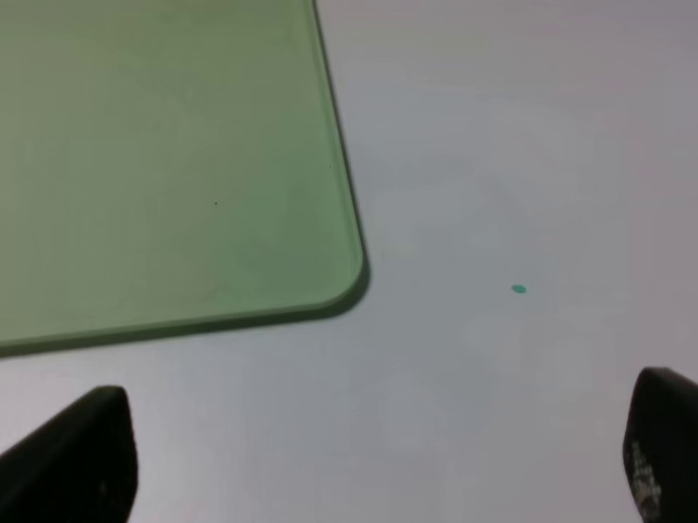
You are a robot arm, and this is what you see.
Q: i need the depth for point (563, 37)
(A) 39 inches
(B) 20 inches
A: B
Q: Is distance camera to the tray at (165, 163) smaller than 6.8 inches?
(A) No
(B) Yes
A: A
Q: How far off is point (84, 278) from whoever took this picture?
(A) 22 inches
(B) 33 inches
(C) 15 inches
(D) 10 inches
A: C
